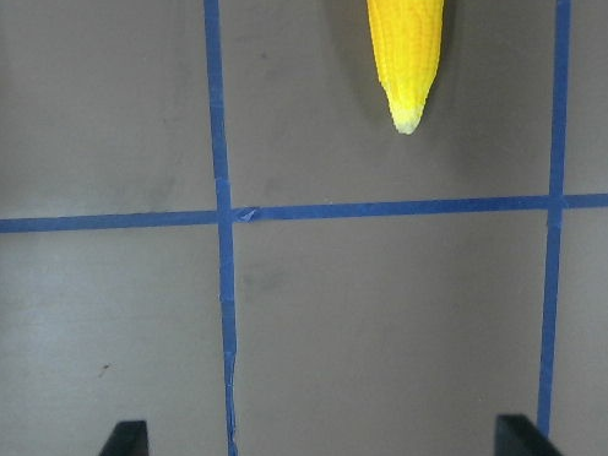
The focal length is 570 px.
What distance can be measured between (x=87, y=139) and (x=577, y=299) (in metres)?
0.37

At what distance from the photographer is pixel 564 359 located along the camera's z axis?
43.9cm

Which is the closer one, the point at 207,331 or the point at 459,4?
the point at 459,4

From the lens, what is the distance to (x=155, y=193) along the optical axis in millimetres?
396

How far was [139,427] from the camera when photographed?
0.14m

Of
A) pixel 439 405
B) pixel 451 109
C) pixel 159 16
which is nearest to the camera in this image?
pixel 159 16

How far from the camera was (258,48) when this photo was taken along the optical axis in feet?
1.25

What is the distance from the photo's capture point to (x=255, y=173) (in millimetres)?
397

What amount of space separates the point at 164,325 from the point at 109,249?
0.07m

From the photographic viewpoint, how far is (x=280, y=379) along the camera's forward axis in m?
0.43

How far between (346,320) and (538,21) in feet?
0.81

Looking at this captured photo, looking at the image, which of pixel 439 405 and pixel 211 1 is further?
pixel 439 405

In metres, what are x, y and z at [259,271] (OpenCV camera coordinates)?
(-0.033, 0.032, 0.411)

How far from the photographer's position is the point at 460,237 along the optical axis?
1.363 feet

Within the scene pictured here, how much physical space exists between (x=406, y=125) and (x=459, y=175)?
63mm

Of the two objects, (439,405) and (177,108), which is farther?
(439,405)

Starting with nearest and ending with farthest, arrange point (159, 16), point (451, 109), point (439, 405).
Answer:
point (159, 16)
point (451, 109)
point (439, 405)

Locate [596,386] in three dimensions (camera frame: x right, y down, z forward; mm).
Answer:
(224, 122, 445)

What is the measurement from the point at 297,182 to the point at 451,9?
156 millimetres

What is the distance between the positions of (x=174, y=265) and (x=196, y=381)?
9.2 cm

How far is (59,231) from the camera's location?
397mm

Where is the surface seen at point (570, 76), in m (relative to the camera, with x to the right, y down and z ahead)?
(0.184, -0.105, 0.397)

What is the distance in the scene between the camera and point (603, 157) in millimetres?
410
